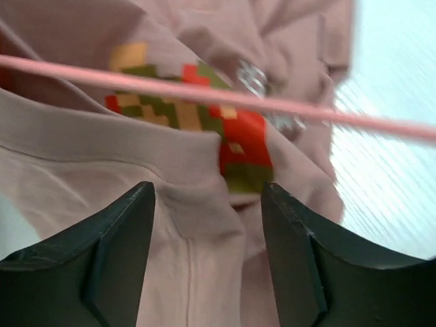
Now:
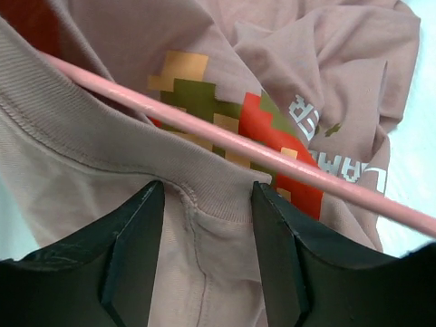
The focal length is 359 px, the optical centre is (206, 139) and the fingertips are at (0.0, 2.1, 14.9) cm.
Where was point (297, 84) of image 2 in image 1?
[240, 51]
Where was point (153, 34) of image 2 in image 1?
[90, 32]
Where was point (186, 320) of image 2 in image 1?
[178, 279]
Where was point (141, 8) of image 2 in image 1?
[70, 9]
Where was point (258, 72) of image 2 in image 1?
[203, 48]
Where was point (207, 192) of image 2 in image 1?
[169, 164]
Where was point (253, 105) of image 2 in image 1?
[191, 73]
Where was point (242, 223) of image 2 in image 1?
[208, 184]
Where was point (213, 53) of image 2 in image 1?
[150, 39]
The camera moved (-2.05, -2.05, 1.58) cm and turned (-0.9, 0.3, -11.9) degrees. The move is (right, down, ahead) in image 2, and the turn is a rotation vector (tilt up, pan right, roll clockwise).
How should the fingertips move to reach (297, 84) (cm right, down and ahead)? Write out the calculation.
Match in image 1: (240, 51)
Lens distortion: small
With the camera's turn undone = (240, 51) rotated by (0.9, -0.3, 11.9) degrees = (256, 54)
Parallax in x = 256 - 297 = -41 px
Pixels from centre = 256 - 206 = 50 px
Depth = (focal length * move right - pixels from centre * move ahead) / parallax = (359 * (-2.05) - 50 * 1.58) / (-41) = (-735.95 - 79) / (-41) = -814.95 / (-41) = 19.9 cm
Right of the camera = (x - centre x) * depth / focal length = (297 - 206) * 19.9 / 359 = 5.0 cm
Down from the camera = (y - centre y) * depth / focal length = (84 - 139) * 19.9 / 359 = -3.0 cm
Offset = (right, down, depth) - fingertips = (5.0, -3.0, 19.9) - (0.0, 2.1, 14.9) = (5.0, -5.1, 5.0) cm
Between the fingers? no
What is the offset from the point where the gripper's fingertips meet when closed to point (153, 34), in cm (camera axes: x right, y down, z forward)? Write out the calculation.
Match in image 1: (90, 32)
Lens distortion: small
With the camera's turn undone = (90, 32) rotated by (0.9, -0.3, 11.9) degrees = (113, 4)
Parallax in x = 113 - 153 = -40 px
Pixels from centre = 113 - 206 = -93 px
Depth = (focal length * move right - pixels from centre * move ahead) / parallax = (359 * (-2.05) - (-93) * 1.58) / (-40) = (-735.95 - (-146.94)) / (-40) = -589.01 / (-40) = 14.7 cm
Right of the camera = (x - centre x) * depth / focal length = (153 - 206) * 14.7 / 359 = -2.2 cm
Down from the camera = (y - centre y) * depth / focal length = (34 - 139) * 14.7 / 359 = -4.3 cm
Offset = (right, down, depth) - fingertips = (-2.2, -4.3, 14.7) - (0.0, 2.1, 14.9) = (-2.2, -6.4, -0.2) cm
Between the fingers? no
